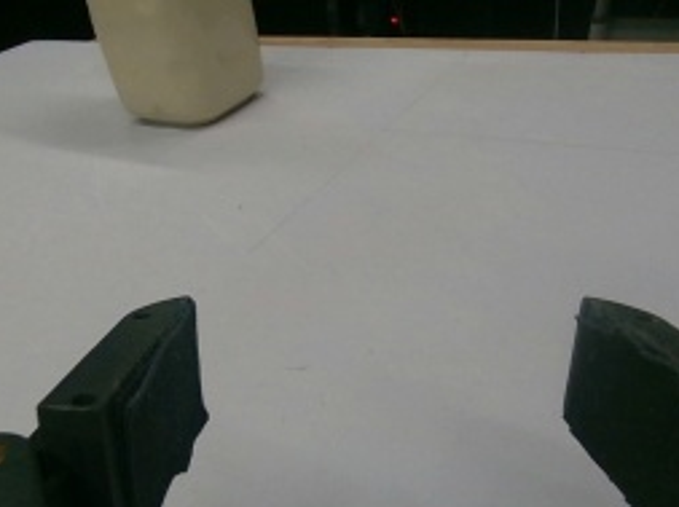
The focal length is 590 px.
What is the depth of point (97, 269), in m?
0.254
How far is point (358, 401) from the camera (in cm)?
17.7
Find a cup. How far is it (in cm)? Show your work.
Pixel: (175, 63)
Endpoints: (108, 63), (261, 63)
Apparent span = 261 - 108 = 153 px
Actual span ~ 9.6 cm
Depth = focal length * actual span / apparent span = 590 * 9.6 / 153 = 37.0 cm
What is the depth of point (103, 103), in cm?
43.8
